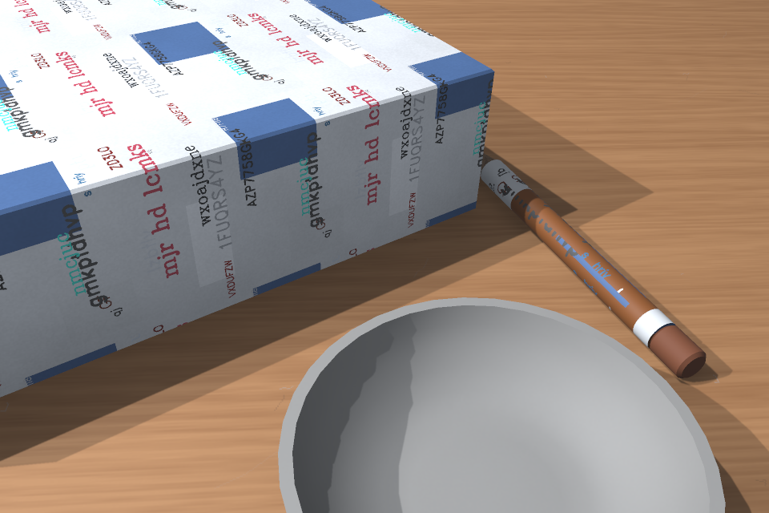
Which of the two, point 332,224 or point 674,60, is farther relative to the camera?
point 674,60

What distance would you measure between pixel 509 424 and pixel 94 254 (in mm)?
113

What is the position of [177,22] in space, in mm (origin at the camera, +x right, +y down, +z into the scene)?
(-71, -81, 249)

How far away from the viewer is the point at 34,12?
251 mm

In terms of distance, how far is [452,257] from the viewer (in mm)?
241

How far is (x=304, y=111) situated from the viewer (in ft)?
0.663

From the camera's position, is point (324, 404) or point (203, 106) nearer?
point (324, 404)

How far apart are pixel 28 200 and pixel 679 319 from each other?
0.603 ft

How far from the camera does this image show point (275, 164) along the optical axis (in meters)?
0.199

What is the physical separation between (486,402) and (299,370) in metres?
0.052

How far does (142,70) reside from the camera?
218mm

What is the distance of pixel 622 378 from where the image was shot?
17.7cm

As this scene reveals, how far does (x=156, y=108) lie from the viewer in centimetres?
20.1

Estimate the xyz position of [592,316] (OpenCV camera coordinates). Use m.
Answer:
(0.064, 0.018, 0.221)

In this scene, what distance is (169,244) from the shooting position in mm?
193

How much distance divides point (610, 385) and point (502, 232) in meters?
0.085

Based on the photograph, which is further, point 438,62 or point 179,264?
point 438,62

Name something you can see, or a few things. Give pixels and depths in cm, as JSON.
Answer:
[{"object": "pen", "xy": [596, 272], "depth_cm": 22.4}]
